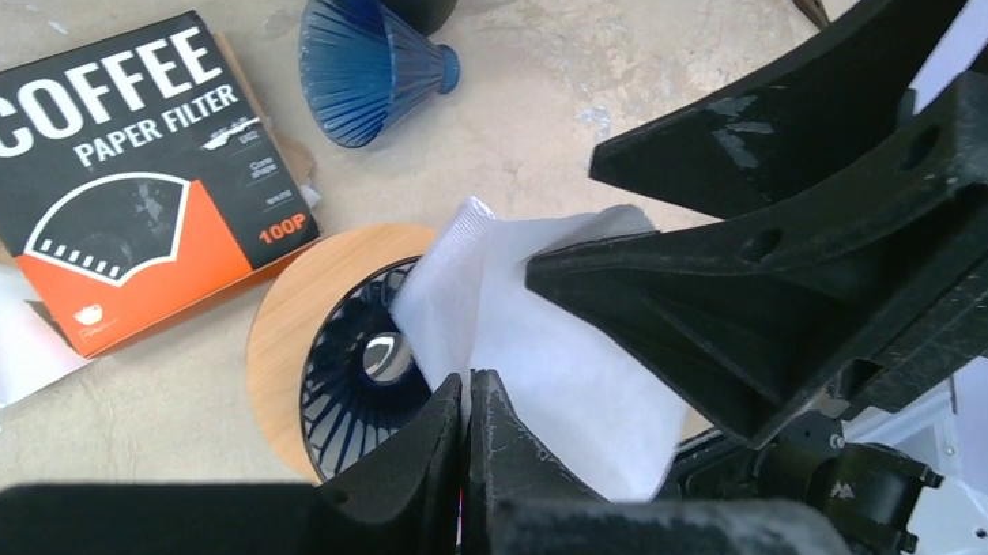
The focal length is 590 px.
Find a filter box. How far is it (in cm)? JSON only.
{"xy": [124, 182], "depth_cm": 28.7}
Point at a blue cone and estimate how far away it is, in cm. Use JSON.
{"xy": [362, 40], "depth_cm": 37.2}
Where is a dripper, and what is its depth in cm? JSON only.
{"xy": [355, 372], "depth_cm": 24.9}
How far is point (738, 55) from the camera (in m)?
0.521
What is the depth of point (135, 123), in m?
0.289
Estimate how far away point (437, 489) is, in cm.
8.2
